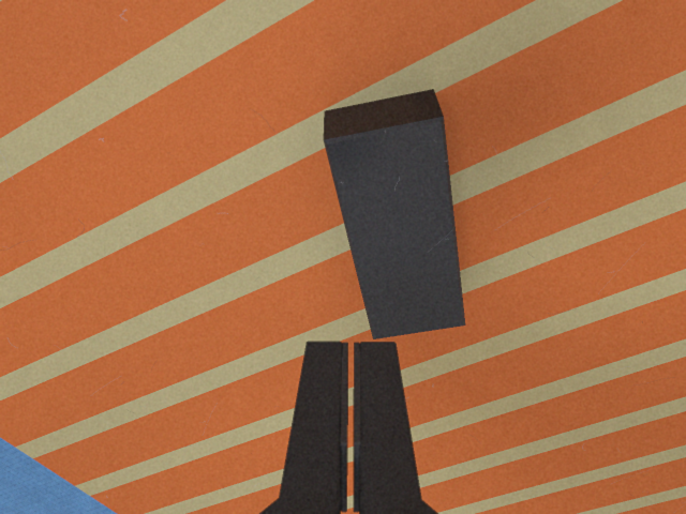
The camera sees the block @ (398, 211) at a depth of 16.1cm.
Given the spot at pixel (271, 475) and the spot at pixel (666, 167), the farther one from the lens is the spot at pixel (271, 475).
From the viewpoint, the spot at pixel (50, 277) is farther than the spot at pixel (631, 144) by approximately 2.9cm.
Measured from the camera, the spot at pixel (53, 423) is 25.1cm away.
